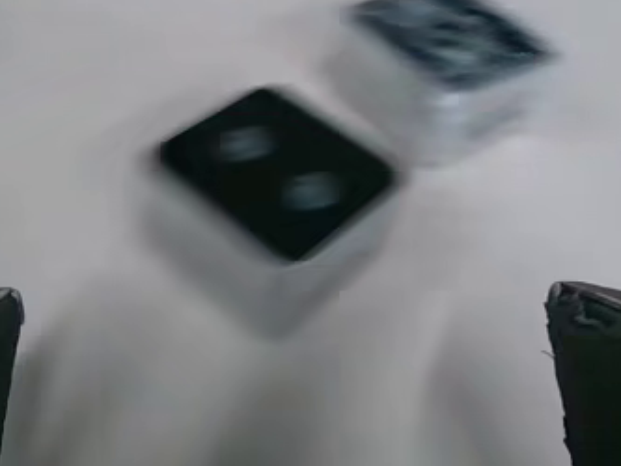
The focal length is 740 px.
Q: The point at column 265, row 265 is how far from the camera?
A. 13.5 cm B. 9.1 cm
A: A.
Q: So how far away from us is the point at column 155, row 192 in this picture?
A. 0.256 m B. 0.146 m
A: B.
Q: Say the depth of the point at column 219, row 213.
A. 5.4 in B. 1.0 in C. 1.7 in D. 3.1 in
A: A.
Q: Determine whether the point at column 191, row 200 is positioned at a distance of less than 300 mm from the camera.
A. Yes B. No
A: A.
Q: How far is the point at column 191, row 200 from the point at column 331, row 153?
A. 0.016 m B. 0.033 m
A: B.
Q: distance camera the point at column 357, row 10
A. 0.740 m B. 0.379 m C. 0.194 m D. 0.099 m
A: C.
